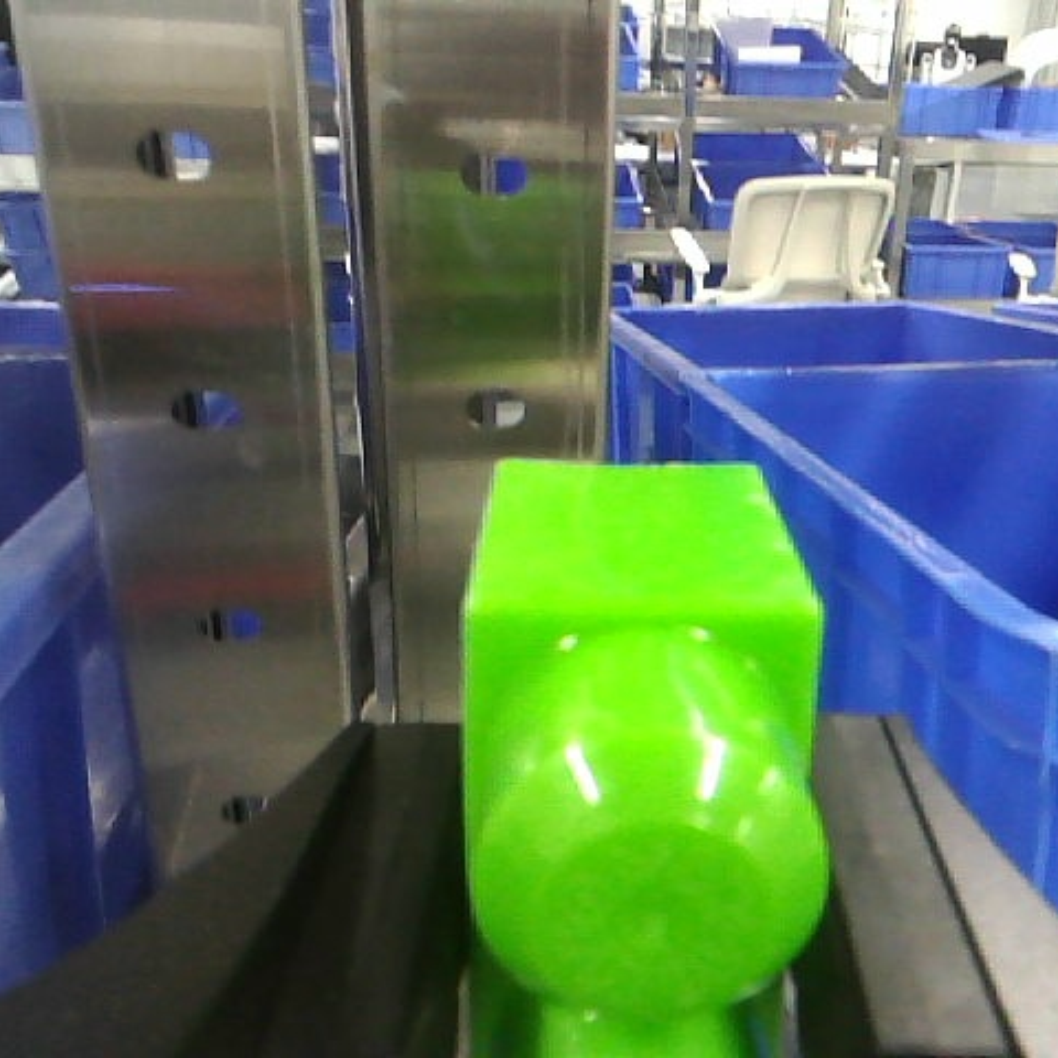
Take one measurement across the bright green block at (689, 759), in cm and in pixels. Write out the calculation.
Real size ≈ 2.8 cm
Opposite edges: (466, 759), (810, 759)
Size in pixels = 810 − 466 = 344 px
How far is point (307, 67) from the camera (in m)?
0.195
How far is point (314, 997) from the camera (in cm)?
7.8
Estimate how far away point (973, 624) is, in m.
0.269
